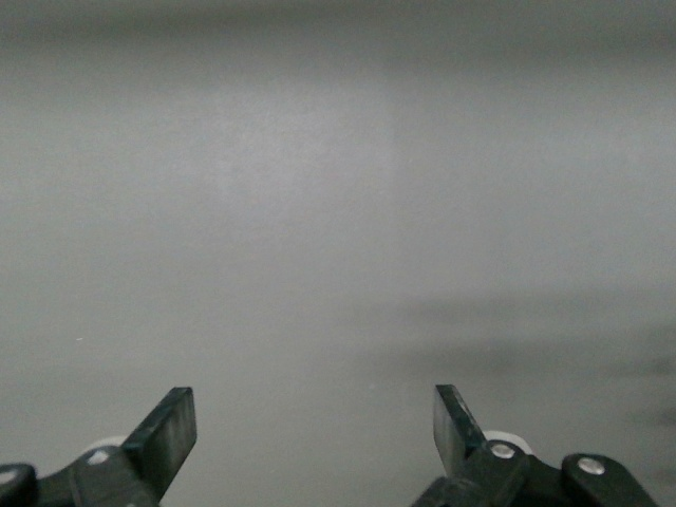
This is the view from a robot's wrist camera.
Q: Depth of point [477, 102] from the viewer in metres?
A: ~0.491 m.
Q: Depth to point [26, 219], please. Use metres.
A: ~0.541 m.
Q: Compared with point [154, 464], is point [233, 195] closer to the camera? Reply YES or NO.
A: NO.
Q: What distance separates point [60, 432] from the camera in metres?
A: ~0.574 m.
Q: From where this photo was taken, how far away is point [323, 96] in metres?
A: ~0.501 m.
